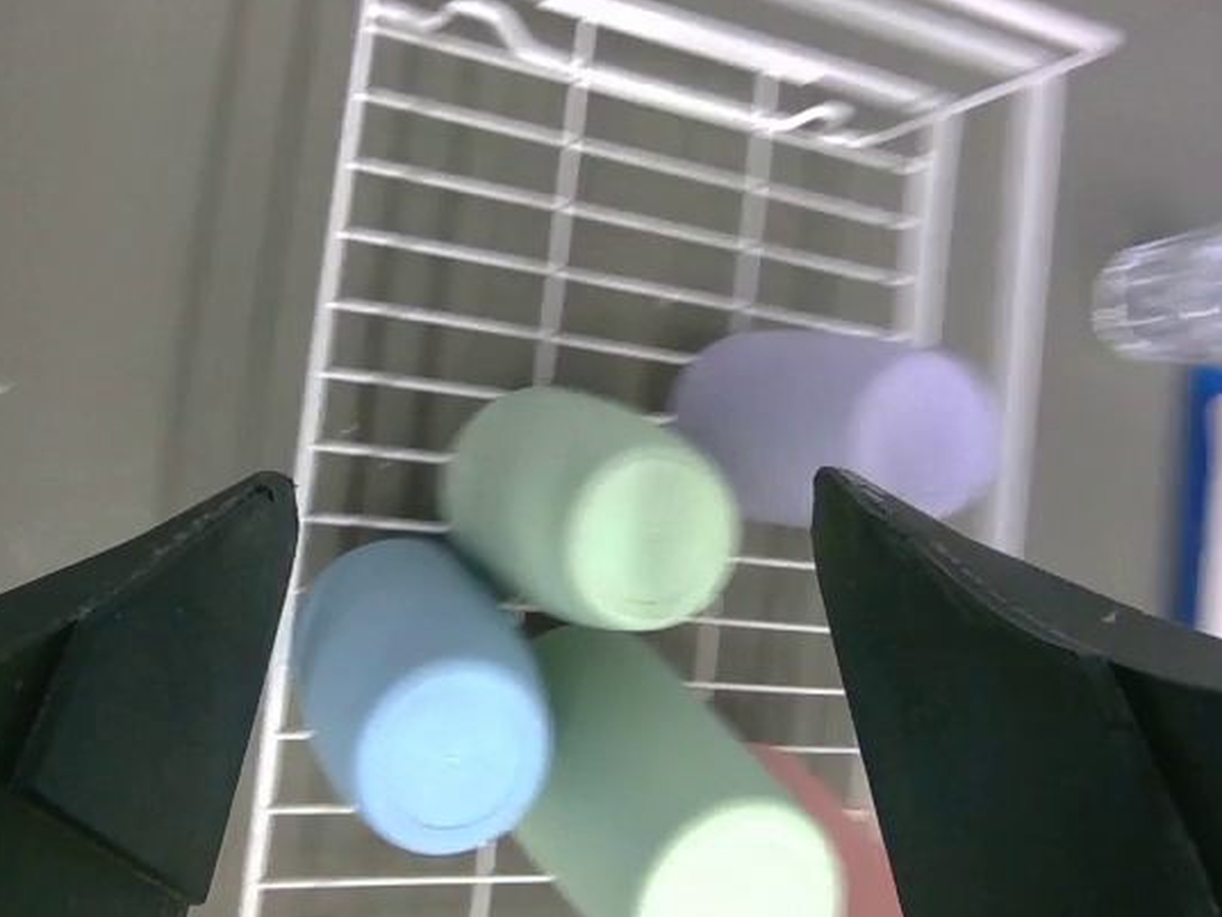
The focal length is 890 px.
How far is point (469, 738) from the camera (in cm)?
23.0
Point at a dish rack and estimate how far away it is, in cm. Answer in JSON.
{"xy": [656, 108], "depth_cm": 41.2}
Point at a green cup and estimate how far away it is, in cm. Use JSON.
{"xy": [585, 506], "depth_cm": 23.9}
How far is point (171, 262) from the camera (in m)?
0.350
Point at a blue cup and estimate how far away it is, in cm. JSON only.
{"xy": [424, 704], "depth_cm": 22.6}
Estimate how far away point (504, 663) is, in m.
0.236
